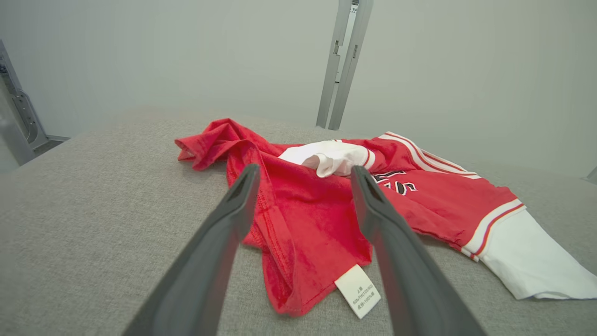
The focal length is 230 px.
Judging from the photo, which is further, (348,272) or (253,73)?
(253,73)

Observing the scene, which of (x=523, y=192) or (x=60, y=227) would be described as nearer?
(x=60, y=227)

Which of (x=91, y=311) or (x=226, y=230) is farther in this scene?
(x=91, y=311)

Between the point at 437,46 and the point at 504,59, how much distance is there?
193 mm

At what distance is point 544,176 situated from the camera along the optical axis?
427 mm

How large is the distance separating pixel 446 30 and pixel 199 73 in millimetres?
700

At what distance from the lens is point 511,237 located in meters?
0.257

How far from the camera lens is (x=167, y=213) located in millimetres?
226

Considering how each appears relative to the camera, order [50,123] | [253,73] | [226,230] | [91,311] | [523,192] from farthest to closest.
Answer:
[50,123] > [253,73] > [523,192] > [91,311] > [226,230]

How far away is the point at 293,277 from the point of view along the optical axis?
0.564 feet

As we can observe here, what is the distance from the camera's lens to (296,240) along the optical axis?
211 mm

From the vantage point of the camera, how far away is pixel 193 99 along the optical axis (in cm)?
72.9

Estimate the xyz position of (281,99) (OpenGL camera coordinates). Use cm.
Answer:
(-5.4, 18.7, -71.3)

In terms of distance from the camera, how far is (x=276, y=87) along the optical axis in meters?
0.694

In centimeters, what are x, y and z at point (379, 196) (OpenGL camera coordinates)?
(3.1, -1.4, -8.7)

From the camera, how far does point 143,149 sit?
12.35 inches

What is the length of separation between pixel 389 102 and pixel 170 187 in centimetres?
64.6

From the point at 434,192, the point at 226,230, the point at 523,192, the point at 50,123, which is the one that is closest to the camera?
the point at 226,230

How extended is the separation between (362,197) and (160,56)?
0.792 metres

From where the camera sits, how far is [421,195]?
0.273m

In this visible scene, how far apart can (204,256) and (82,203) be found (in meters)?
0.256

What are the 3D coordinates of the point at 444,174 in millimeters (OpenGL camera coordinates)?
(203, -22, -313)

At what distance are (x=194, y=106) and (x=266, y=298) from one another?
70.6 centimetres
